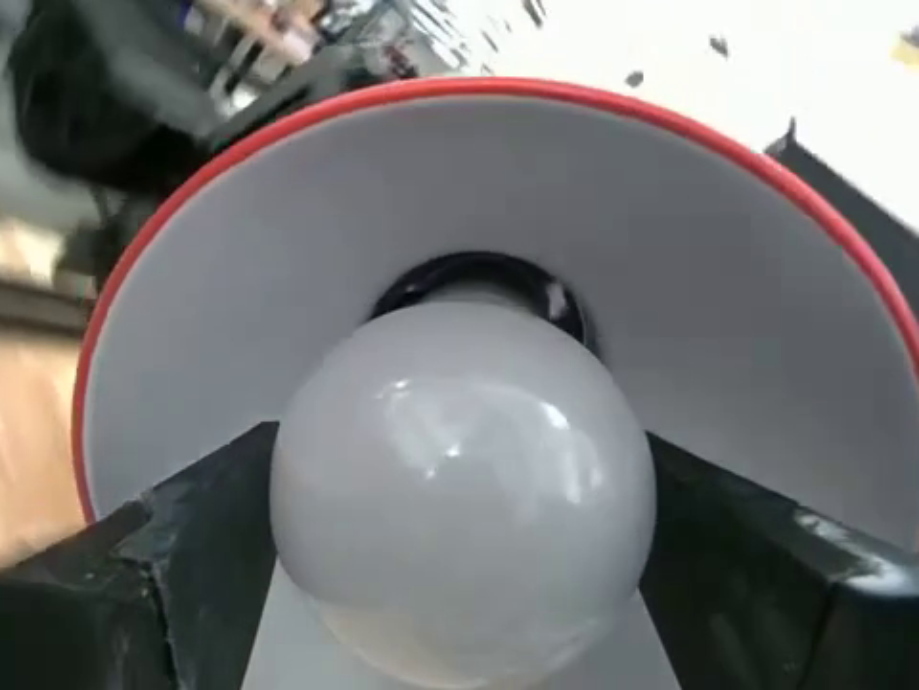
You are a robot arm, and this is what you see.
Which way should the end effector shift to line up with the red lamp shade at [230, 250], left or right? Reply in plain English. The lateral correction needed for the red lamp shade at [230, 250] is to the left.
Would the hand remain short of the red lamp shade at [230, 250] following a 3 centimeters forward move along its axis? no
